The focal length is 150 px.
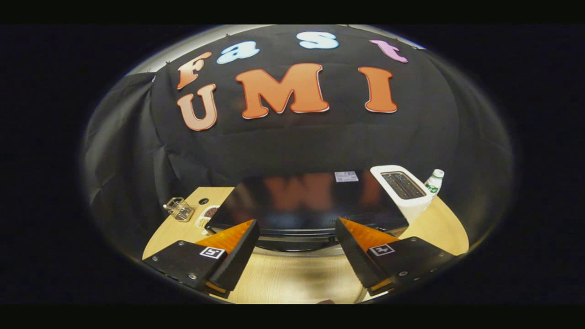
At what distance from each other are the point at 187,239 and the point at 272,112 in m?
0.670

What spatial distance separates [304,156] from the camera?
2.118 feet

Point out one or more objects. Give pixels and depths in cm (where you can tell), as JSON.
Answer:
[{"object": "small bottle", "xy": [434, 181]}, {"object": "toaster oven", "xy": [297, 200], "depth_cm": 30.6}, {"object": "counter", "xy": [292, 278], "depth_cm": 26.1}, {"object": "white dish", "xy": [207, 214], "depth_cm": 54.2}, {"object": "white slot toaster", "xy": [404, 189]}, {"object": "small clear glass container", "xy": [179, 209]}]

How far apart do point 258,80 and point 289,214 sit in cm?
56.4

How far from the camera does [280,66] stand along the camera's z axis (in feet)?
1.450

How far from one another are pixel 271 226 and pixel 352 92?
580 millimetres

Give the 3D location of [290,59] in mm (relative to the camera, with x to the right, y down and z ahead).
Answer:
(-21, -495, 423)

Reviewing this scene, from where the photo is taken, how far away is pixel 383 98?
0.468m

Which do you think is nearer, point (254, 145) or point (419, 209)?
point (419, 209)

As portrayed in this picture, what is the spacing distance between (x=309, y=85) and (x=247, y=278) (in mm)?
734

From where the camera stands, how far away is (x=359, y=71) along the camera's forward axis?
0.421 m

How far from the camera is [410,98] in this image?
44.2 cm

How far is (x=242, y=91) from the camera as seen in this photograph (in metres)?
0.513

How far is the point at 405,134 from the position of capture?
0.533 metres

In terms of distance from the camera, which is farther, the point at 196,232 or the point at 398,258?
the point at 196,232

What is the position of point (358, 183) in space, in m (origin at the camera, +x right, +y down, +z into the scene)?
(0.147, 0.036, 0.329)

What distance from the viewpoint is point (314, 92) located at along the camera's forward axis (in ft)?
1.626

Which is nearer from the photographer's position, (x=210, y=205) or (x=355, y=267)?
(x=355, y=267)
